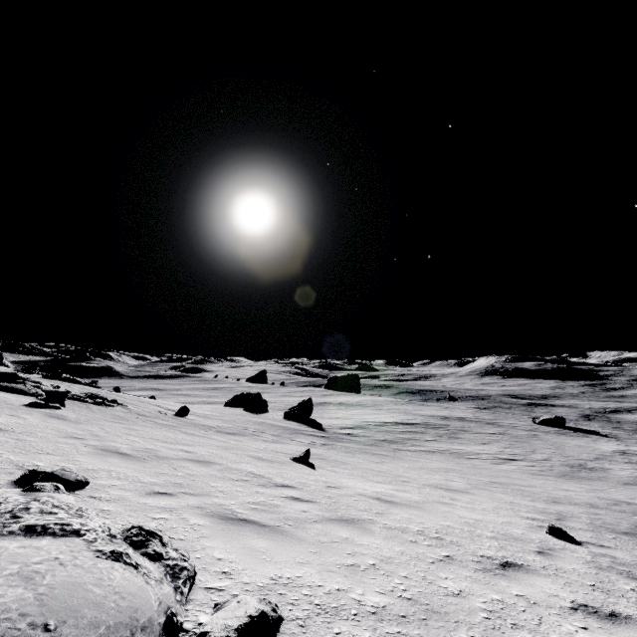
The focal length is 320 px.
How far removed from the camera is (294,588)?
2584mm

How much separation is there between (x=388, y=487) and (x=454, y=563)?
218 inches

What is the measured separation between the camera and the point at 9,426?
686 cm

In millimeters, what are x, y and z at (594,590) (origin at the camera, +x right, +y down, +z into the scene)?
(3289, 3242, 3793)

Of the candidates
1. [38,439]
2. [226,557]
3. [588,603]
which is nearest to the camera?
[226,557]

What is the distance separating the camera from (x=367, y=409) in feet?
139

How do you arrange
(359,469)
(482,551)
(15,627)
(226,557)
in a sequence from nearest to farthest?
(15,627) < (226,557) < (482,551) < (359,469)

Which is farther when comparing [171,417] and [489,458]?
[489,458]

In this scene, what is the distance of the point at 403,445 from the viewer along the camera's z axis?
2052 centimetres

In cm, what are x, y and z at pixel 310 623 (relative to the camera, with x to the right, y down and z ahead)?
(-6, 207, 216)

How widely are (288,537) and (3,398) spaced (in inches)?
434

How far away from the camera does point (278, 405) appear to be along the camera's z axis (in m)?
50.0

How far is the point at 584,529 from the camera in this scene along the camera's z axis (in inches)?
296

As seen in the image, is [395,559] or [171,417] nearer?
[395,559]

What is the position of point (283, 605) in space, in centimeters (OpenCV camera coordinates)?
(-26, 208, 231)

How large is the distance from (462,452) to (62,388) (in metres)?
22.9

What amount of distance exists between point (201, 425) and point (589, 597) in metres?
15.8

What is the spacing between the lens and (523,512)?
8.44 m

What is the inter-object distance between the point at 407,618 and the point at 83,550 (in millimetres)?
2369

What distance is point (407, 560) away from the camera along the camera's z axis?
3.73 meters

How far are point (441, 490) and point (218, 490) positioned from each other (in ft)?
24.6

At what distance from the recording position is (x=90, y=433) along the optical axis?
8016 mm
